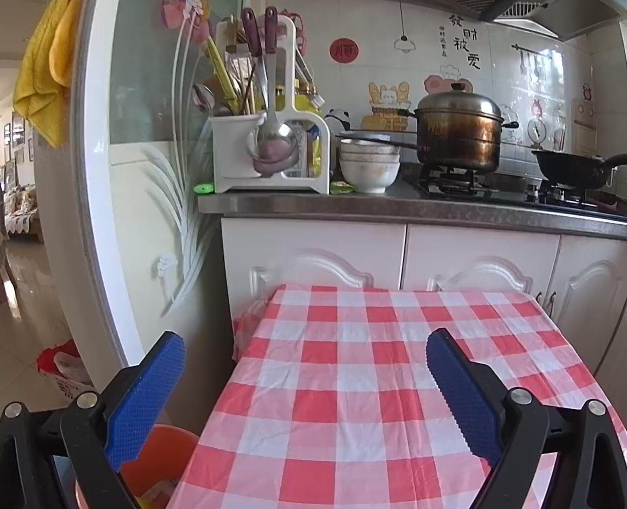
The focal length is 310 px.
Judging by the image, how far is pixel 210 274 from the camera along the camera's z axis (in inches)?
31.73

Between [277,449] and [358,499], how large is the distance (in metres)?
0.108

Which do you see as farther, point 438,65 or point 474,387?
point 438,65

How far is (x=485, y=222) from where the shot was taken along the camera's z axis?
0.562m

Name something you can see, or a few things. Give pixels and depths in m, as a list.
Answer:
- bench (355, 417): 0.341 m

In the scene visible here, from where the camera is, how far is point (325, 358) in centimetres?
45.1

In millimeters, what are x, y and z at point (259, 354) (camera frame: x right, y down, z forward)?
(-83, 155, 454)

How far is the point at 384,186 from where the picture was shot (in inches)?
24.40

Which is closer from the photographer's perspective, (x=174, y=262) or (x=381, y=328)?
(x=381, y=328)

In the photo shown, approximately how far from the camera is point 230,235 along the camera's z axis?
666 mm

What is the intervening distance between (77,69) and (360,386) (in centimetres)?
59.5

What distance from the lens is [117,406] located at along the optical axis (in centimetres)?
6.5

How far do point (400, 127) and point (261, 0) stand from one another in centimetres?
72.8

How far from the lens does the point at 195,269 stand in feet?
2.305

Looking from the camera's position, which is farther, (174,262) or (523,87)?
(523,87)

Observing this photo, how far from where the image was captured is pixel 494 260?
61.1cm

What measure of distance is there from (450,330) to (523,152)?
923mm

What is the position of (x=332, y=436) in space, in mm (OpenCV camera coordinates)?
(23, 212, 314)
